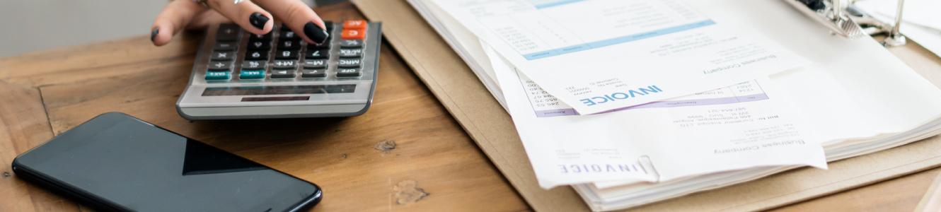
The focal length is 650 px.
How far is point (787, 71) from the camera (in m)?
0.464
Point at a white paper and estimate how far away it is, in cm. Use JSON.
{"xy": [657, 133], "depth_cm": 39.5}
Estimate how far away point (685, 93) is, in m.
0.430
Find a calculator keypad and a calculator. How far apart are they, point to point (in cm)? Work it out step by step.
Calculator keypad: at (287, 54), depth ≈ 49.3 cm
Calculator: at (283, 73), depth ≈ 46.8 cm
Difference across the image ≈ 1.6 cm
Depth difference = 49.3 − 46.8 = 2.5 cm
Total distance = √(difference across the image² + depth difference²) = √(1.6² + 2.5²) = 3.0 cm
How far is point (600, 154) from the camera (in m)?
0.379
